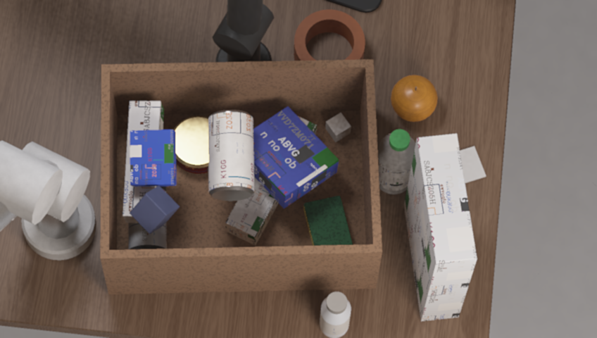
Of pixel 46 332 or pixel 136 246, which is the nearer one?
pixel 136 246

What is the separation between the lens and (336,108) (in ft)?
10.391

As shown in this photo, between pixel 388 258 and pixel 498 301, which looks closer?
pixel 388 258

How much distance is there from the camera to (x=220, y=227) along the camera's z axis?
310.4 centimetres

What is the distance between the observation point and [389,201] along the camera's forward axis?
3.127 meters

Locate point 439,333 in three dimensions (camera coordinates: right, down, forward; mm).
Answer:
(210, 245, 3054)

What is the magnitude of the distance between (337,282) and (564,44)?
47.08 inches

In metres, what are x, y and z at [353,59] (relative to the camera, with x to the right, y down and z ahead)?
(0.084, -0.168, 3.158)

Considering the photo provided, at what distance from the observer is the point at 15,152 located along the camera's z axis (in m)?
2.766

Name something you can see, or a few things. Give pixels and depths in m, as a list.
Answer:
- box [439, 227]: 2.819 m
- cube [154, 209]: 2.956 m

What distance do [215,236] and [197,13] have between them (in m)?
0.373

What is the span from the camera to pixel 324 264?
9.719 feet

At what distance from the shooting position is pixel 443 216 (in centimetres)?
282.5

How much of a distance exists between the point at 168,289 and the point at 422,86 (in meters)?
0.494

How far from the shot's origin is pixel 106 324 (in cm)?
305.0

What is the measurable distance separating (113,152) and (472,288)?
0.575 meters

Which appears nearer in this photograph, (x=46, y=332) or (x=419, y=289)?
(x=419, y=289)

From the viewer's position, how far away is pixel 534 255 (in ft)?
12.814
